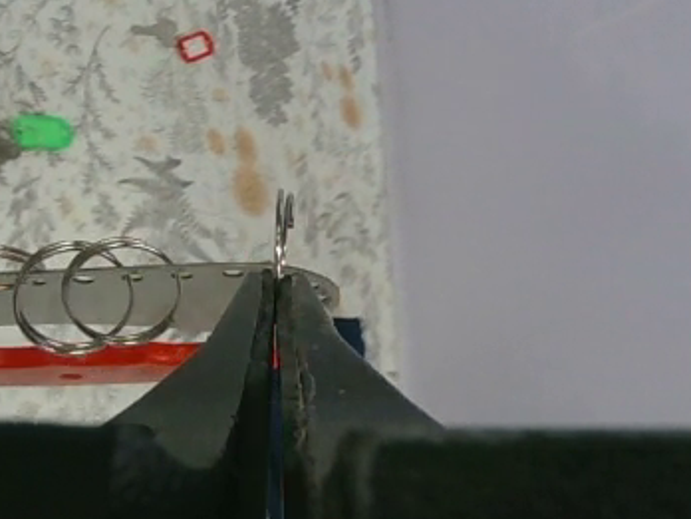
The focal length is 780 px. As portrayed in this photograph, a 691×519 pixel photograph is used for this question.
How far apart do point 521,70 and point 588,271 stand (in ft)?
0.759

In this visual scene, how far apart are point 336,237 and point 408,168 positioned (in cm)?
17.3

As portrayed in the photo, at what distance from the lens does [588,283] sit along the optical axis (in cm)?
76.0

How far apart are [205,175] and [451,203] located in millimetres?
329

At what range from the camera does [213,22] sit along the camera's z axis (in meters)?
0.666

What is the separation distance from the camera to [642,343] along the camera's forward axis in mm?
725

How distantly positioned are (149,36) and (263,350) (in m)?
0.540

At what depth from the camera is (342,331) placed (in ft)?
2.258

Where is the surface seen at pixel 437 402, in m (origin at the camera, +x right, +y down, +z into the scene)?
(0.093, 0.146, 0.825)

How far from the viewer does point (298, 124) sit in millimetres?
750

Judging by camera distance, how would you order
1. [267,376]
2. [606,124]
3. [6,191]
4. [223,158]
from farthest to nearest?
[606,124] > [223,158] > [6,191] > [267,376]

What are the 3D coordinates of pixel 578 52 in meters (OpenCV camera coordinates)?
(0.240, -0.214, 0.807)

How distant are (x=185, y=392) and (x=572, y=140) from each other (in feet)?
2.485

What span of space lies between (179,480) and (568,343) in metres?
0.754

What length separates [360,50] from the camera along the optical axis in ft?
2.919

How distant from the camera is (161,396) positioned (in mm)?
89

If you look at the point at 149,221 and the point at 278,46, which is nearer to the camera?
the point at 149,221

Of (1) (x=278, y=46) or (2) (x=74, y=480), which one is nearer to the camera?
(2) (x=74, y=480)

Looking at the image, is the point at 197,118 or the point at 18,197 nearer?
the point at 18,197

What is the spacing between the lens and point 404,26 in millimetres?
939

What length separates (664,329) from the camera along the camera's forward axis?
28.19 inches

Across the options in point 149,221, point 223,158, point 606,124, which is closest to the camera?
point 149,221

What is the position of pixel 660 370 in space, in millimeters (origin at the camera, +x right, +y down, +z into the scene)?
(274, 96, 713)
